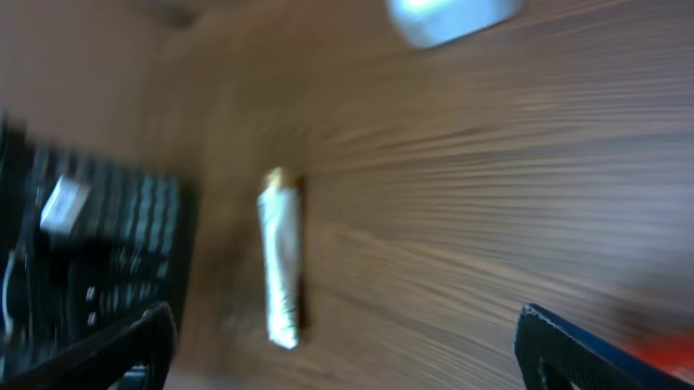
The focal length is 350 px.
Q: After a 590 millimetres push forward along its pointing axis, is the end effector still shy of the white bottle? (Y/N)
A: N.
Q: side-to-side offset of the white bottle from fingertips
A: Right 86 millimetres.
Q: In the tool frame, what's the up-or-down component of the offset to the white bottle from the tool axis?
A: Up 82 millimetres.
